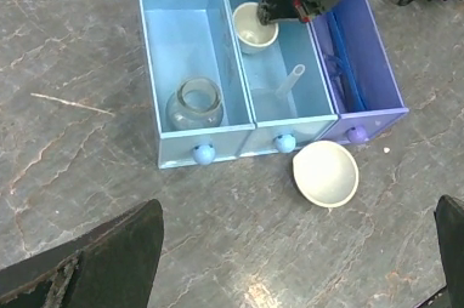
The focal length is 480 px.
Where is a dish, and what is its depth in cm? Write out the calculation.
Position in the image: (255, 24)
Endpoints: (247, 2), (263, 47)
Apparent span = √((263 − 247)² + (47 − 2)²) = 48 px
Physical span ≈ 4.5 cm
Distance from the camera = focal length × physical span ÷ apparent span = 480 × 4.5 ÷ 48 = 45.0 cm
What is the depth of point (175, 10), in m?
0.478
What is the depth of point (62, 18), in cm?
43.7
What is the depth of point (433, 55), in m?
0.588
